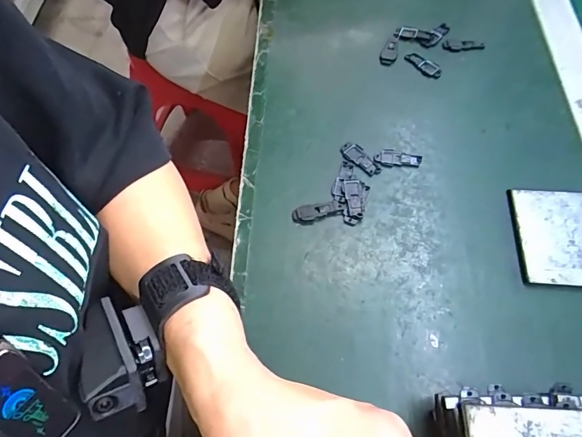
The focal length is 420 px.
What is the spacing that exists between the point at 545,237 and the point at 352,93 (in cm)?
21.0

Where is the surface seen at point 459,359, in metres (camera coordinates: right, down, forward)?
(0.116, 0.098, 0.290)

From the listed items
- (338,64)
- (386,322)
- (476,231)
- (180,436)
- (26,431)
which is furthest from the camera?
(338,64)

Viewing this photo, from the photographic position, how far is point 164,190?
0.29m

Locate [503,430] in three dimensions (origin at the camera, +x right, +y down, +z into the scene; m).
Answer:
(0.110, 0.109, 0.216)

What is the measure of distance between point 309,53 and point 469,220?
0.769 feet

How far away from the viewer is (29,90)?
21.0 cm

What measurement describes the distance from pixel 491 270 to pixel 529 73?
22.2 centimetres

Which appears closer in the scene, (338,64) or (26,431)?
(26,431)

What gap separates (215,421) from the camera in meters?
0.18

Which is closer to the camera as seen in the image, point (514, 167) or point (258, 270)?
point (258, 270)

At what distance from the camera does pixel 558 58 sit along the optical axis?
421mm

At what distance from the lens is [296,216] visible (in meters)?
0.34

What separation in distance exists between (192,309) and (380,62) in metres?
0.32

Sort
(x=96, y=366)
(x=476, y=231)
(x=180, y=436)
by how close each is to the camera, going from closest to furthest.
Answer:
(x=96, y=366) → (x=476, y=231) → (x=180, y=436)

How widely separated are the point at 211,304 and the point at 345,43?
325mm

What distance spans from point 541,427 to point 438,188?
7.61 inches

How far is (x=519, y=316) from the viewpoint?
30.2cm

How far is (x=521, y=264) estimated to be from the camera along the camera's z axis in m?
0.32

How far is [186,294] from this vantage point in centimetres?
22.3

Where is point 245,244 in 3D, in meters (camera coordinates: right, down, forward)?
(-0.036, 0.021, 0.332)

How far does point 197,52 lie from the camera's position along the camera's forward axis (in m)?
0.71

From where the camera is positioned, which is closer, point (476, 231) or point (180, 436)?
point (476, 231)
